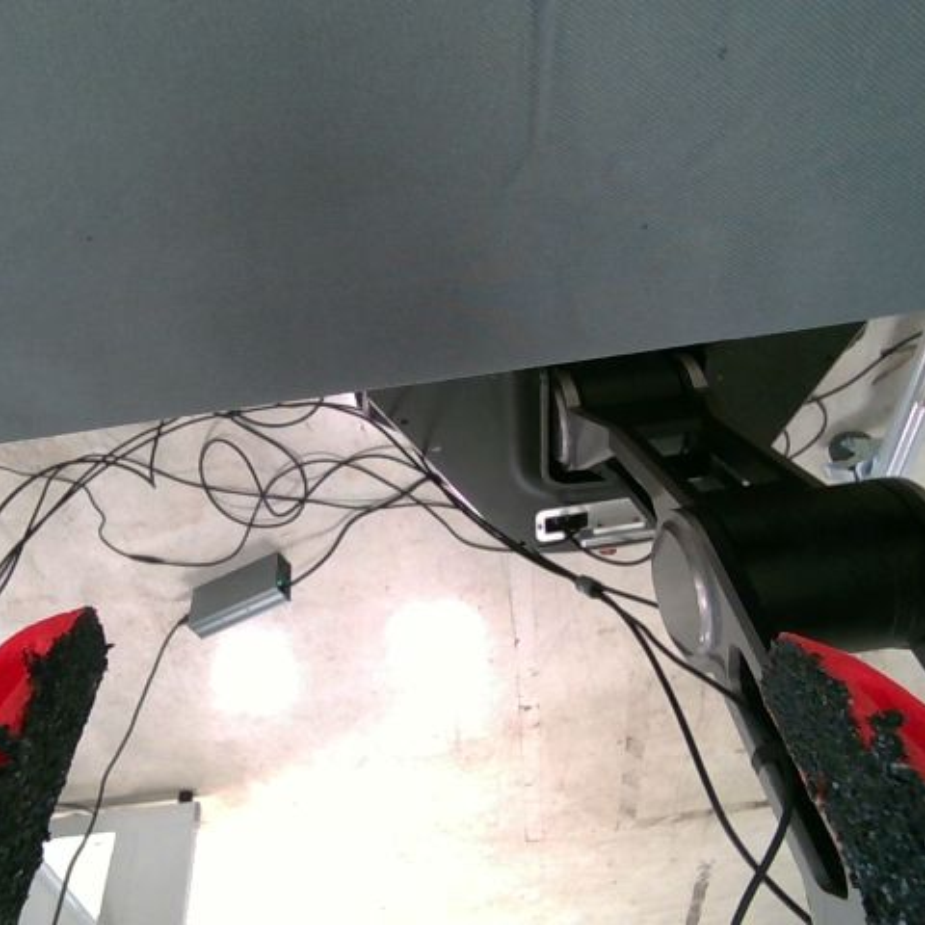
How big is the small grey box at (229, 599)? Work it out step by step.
Actual span ~ 22.1 cm
Edges: (186, 619), (291, 571)
Span in the image = sqrt((291 - 186)**2 + (619 - 571)**2) = 115 px
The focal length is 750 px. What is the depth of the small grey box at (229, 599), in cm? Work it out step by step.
Depth = focal length * actual span / span in the image = 750 * 22.1 / 115 = 144.1 cm
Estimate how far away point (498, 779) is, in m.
1.943
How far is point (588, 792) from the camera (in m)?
2.016
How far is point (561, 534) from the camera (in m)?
1.016
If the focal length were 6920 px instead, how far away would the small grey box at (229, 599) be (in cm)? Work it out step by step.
Depth = focal length * actual span / span in the image = 6920 * 22.1 / 115 = 1329.8 cm
